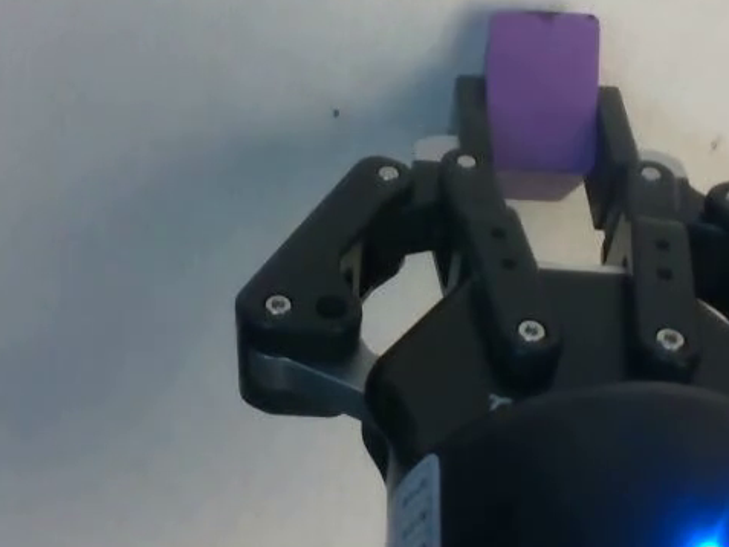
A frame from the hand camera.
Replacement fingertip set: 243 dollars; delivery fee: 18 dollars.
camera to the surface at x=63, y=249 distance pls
0.309 meters or so.
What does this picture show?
A black robotic gripper is holding a purple block between its fingers above a pale surface.
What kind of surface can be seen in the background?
It is a plain, pale surface with a few small specks.
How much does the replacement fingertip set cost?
The replacement fingertip set costs 243 dollars.
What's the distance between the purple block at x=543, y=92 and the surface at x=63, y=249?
Approximately 0.167 meters.
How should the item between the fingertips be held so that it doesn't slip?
Firmly, by two opposite sides
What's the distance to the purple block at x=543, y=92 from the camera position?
The depth is 0.233 meters.
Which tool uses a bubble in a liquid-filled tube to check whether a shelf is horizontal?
A spirit level
